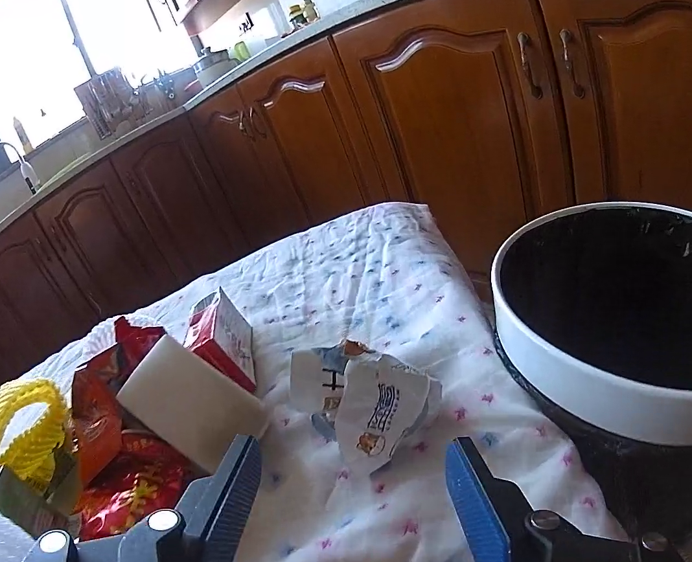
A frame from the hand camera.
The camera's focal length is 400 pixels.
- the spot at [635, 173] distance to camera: 46.3cm
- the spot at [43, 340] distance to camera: 112.6cm
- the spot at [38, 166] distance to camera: 130.1cm
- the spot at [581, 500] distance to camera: 11.6cm
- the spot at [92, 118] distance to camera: 137.1cm
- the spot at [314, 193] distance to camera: 108.9cm
